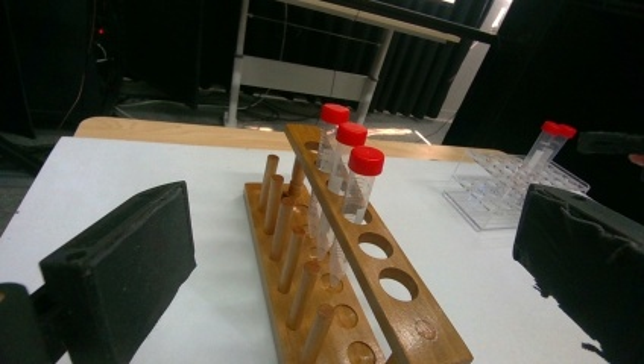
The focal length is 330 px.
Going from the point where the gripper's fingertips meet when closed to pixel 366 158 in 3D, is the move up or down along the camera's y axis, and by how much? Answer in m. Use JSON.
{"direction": "up", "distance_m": 0.022}

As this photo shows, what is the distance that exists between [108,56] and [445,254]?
71.71 inches

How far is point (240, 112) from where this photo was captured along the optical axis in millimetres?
1954

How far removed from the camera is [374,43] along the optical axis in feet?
7.109

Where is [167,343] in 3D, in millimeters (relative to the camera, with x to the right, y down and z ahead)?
(-97, 102, 207)

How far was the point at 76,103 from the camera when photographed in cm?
120.8

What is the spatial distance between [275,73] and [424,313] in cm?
170.7

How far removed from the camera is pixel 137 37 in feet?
5.462

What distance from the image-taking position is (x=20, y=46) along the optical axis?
3.371ft

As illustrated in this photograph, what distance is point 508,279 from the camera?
0.345 metres

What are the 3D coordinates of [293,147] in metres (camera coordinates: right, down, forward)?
(-0.025, -0.031, 0.298)

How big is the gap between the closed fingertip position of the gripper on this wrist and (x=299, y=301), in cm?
11.5

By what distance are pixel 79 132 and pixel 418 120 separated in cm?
257.1

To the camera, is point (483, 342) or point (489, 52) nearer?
point (483, 342)

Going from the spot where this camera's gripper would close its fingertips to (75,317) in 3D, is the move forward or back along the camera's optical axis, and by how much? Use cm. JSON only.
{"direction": "back", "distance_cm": 5.9}

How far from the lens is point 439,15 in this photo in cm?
220.0

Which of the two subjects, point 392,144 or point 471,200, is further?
point 392,144

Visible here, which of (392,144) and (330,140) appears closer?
(330,140)

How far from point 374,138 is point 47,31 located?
5.473 feet

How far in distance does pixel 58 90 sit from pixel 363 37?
1684 millimetres

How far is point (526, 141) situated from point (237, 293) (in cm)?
150.5

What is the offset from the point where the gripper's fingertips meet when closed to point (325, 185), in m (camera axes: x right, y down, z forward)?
(-0.007, -0.005, 0.134)

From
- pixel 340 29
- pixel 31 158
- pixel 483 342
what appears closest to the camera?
pixel 483 342

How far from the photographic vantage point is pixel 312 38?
205.2 cm

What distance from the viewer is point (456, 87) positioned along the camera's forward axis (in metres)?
2.766

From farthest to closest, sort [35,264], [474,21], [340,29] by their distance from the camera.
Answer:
[474,21] → [340,29] → [35,264]

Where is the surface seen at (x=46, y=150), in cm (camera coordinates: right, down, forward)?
(-101.0, -11.7, 119.9)
